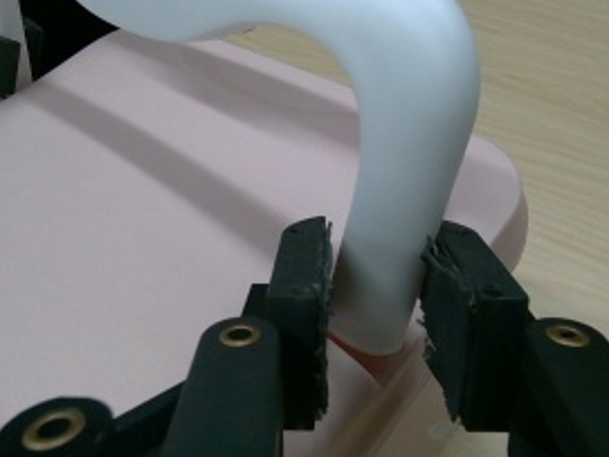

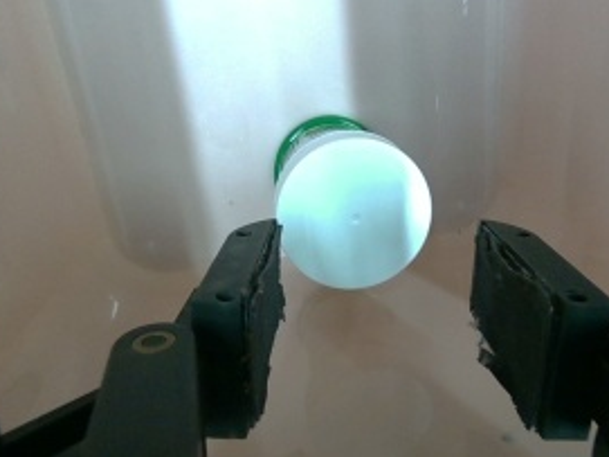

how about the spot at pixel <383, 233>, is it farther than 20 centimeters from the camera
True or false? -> false
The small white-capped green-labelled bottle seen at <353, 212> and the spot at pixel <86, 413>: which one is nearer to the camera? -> the spot at pixel <86, 413>
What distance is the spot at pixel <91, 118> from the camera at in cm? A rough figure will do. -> approximately 16 centimeters
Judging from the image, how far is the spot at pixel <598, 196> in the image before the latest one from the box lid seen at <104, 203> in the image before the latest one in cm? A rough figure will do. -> approximately 29 centimeters
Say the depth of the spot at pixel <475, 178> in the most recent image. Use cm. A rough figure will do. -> approximately 18 centimeters
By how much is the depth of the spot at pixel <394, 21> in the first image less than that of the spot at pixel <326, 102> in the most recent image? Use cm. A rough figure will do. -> 9 centimeters
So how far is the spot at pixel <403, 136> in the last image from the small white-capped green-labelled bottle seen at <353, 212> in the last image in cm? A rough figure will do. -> approximately 6 centimeters
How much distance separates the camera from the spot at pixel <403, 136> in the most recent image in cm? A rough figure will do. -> approximately 17 centimeters
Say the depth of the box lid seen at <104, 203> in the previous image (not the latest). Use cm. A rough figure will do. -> approximately 16 centimeters
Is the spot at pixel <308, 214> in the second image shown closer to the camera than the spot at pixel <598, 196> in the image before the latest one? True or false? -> true
